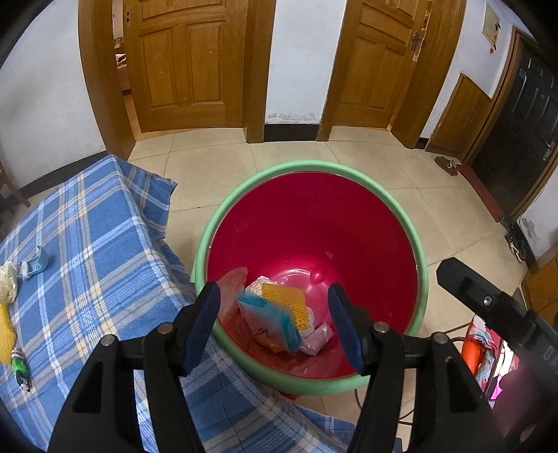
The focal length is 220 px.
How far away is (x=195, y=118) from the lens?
1.215 m

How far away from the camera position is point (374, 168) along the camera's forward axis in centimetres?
121.4

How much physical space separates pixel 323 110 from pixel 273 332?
4.074 ft

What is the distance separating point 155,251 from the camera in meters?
0.167

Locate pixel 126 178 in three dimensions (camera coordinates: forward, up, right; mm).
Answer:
(275, 83, -240)

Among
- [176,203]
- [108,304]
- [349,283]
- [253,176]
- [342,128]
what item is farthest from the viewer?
[342,128]

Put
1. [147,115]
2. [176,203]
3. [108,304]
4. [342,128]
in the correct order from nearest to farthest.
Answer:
[108,304] < [176,203] < [147,115] < [342,128]

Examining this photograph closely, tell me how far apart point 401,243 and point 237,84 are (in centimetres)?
127.9

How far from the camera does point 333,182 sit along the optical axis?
0.849 ft

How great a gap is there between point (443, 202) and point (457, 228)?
21.8 centimetres

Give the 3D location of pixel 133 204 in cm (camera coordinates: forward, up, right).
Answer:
(19.2, 2.9, -15.4)

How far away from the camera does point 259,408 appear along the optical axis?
0.101 m

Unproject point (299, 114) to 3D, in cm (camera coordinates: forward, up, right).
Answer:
(113.0, 68.1, 13.2)

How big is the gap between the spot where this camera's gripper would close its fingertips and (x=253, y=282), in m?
0.268

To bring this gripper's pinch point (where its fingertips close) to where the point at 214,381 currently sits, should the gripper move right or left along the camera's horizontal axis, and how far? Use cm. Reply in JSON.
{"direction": "left", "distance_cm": 4.0}

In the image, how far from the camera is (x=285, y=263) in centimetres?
40.8

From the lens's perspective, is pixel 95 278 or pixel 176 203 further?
pixel 176 203

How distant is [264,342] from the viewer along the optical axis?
28.9 centimetres

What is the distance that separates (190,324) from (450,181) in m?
2.010

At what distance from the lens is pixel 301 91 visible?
1.001 m

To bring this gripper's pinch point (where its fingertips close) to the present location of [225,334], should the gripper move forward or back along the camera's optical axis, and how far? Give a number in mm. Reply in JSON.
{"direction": "forward", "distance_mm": 22}

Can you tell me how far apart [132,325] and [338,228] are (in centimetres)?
29.4

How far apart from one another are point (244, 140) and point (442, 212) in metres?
1.340

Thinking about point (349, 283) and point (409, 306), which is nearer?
point (409, 306)

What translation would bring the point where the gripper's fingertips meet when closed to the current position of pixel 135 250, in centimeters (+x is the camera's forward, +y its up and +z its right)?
(2.7, 1.7, -12.2)

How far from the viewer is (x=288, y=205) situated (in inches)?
11.39

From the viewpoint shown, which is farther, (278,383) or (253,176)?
(253,176)
